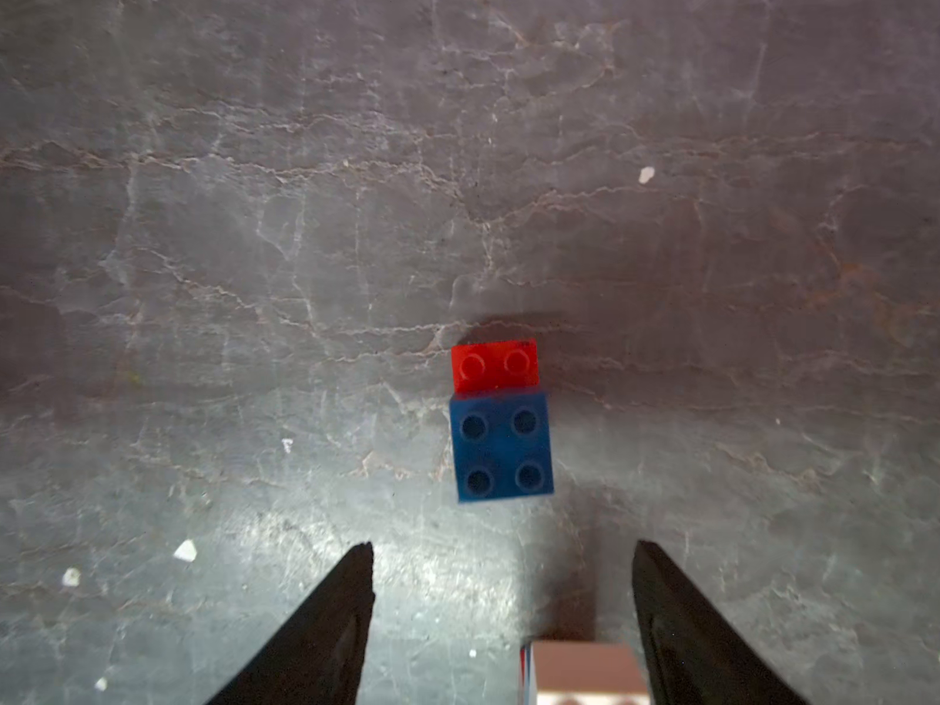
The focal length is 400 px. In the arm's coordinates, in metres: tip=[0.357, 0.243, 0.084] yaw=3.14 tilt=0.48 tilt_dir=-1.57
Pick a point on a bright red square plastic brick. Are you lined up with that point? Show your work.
Bright red square plastic brick: pixel (491, 365)
Spot straight below the gripper: (501, 478)
Error right in the image ≈ -0.003 m
Error up in the image ≈ 0.045 m
Image right, in the arm's axes = (cos(yaw), sin(yaw)) = (cos(3.14), sin(3.14)) = (-1.000, 0.002)
Image up, in the arm's axes = (-sin(yaw), cos(yaw)) = (-0.002, -1.000)
Move = error right × image right + error up × image up = -0.003 × (-1.000, 0.002) + 0.045 × (-0.002, -1.000) = (0.003, -0.045) m
New position = tip + move = (0.357, 0.243) + (0.003, -0.045) = (0.360, 0.198) m
Distance to move = √(0.003² + (-0.045)²) = 0.045 m
Lined up (within 0.02 m)? 0.045 ≥ 0.02, so no
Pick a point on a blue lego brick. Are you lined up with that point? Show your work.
Blue lego brick: pixel (499, 422)
Spot straight below the gripper: (501, 478)
Error right in the image ≈ 0.000 m
Error up in the image ≈ 0.029 m
Image right, in the arm's axes = (cos(yaw), sin(yaw)) = (cos(3.14), sin(3.14)) = (-1.000, 0.002)
Image up, in the arm's axes = (-sin(yaw), cos(yaw)) = (-0.002, -1.000)
Move = error right × image right + error up × image up = 0.000 × (-1.000, 0.002) + 0.029 × (-0.002, -1.000) = (0.000, -0.029) m
New position = tip + move = (0.357, 0.243) + (0.000, -0.029) = (0.357, 0.214) m
Distance to move = √(0.000² + (-0.029)²) = 0.029 m
Lined up (within 0.02 m)? 0.029 ≥ 0.02, so no
